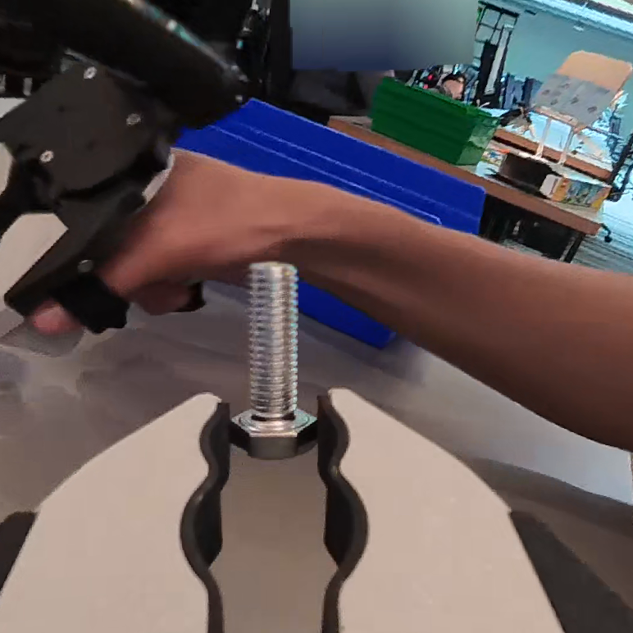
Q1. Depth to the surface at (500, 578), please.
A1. 0.080 m

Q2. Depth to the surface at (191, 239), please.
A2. 0.316 m

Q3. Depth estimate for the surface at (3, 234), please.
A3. 0.290 m

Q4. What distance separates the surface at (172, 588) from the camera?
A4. 0.075 m

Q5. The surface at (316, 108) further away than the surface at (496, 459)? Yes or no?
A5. yes

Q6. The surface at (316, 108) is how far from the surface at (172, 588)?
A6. 2.335 m

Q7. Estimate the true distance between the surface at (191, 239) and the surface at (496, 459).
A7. 0.225 m

